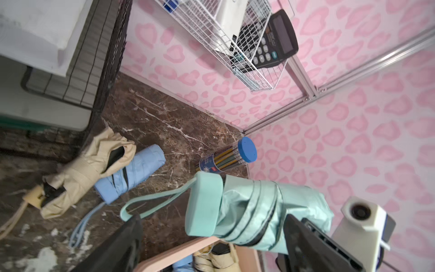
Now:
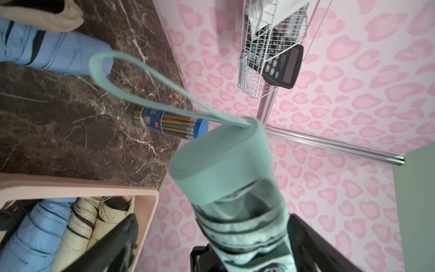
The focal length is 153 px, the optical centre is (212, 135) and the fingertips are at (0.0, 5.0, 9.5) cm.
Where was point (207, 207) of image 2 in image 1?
[218, 231]
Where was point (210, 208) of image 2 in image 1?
[220, 230]
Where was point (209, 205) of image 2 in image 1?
[217, 229]
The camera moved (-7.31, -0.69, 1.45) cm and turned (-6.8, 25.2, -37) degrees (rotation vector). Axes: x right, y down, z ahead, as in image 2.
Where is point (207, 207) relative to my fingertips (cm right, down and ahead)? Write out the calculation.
In image 1: (218, 231)
Lens distortion: small
With the camera's turn undone = (218, 231) rotated by (6.8, -25.2, 37) degrees = (91, 182)
Parallax in x = 91 − 207 = -116 px
Pixels from centre = 91 − 212 = -121 px
Depth = (focal length × move right − pixels from centre × move ahead) ÷ parallax = (153 × (-7.31) − (-121) × 1.45) ÷ (-116) = (-1118.43 − (-175.45)) ÷ (-116) = -942.98 ÷ (-116) = 8.1 cm
Right of the camera ≈ -0.3 cm
Down from the camera ≈ 3.6 cm
From the fingertips = (right, down, depth) − fingertips = (-0.3, 3.6, 8.1) − (0.0, 5.0, 9.5) = (-0.3, -1.4, -1.4) cm
Would closing now pinch that exact spot? no
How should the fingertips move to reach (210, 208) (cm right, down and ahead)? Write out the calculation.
In image 1: (220, 230)
Lens distortion: small
With the camera's turn undone = (220, 230) rotated by (6.8, -25.2, 37) degrees = (94, 182)
Parallax in x = 94 − 210 = -116 px
Pixels from centre = 94 − 212 = -118 px
Depth = (focal length × move right − pixels from centre × move ahead) ÷ parallax = (153 × (-7.31) − (-118) × 1.45) ÷ (-116) = (-1118.43 − (-171.1)) ÷ (-116) = -947.33 ÷ (-116) = 8.2 cm
Right of the camera ≈ -0.1 cm
Down from the camera ≈ 3.7 cm
From the fingertips = (right, down, depth) − fingertips = (-0.1, 3.7, 8.2) − (0.0, 5.0, 9.5) = (-0.1, -1.3, -1.3) cm
Would closing now pinch that exact spot? no
